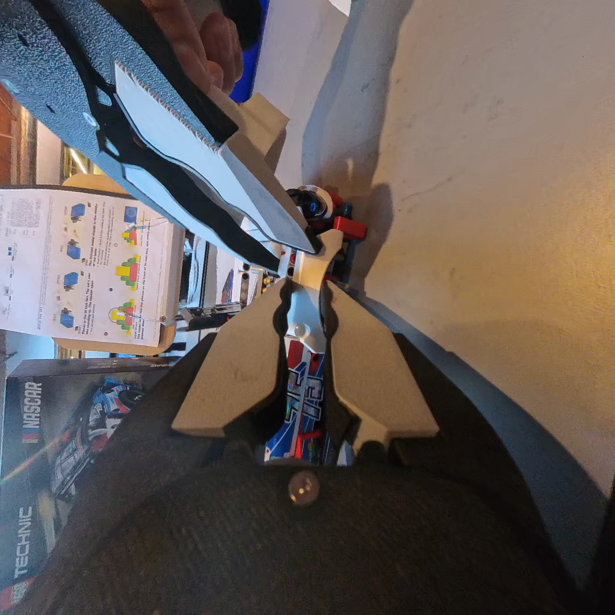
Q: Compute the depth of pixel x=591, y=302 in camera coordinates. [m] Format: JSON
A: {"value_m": 0.079}
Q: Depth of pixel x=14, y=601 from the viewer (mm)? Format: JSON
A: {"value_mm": 396}
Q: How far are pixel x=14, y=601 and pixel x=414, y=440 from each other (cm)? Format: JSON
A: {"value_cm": 71.7}
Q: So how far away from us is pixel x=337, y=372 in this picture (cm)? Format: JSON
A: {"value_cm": 7.9}
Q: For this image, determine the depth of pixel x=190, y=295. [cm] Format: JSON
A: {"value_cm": 65.8}
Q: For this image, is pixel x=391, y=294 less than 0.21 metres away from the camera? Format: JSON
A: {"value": true}
